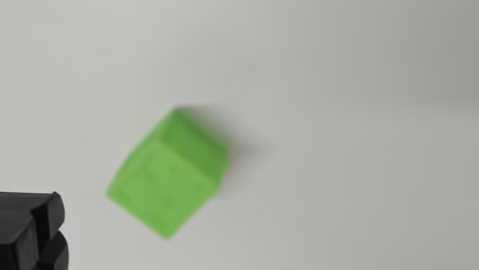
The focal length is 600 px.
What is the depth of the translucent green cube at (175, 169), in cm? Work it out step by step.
True span ≈ 7.5 cm
Edges: (135, 215), (208, 133)
Span in the image = √((208 - 135)² + (215 - 133)²) = 110 px
Depth = focal length × true span / span in the image = 600 × 7.5 / 110 = 40.9 cm
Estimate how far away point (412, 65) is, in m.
0.433
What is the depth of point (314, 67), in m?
0.433
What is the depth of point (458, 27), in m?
0.425
